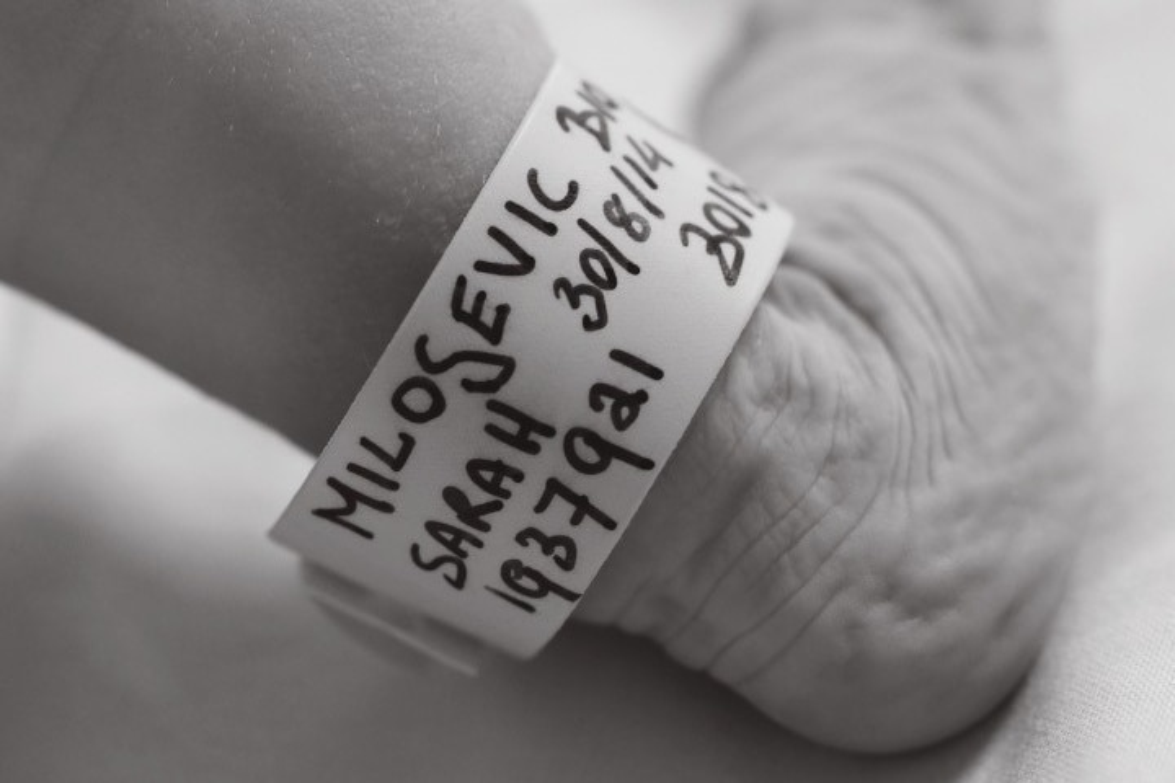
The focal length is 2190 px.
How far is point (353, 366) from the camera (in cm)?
15.2
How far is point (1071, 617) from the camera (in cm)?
17.3
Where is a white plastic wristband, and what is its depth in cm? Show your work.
Position in the image: (536, 379)
Edge pixels: (384, 623), (682, 144)
Apparent size = √((682 - 384)² + (623 - 144)²) = 564 px
True size ≈ 3.9 cm
Distance from the camera = focal length × true size / apparent size = 2190 × 3.9 / 564 = 15.1 cm
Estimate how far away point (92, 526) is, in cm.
18.2
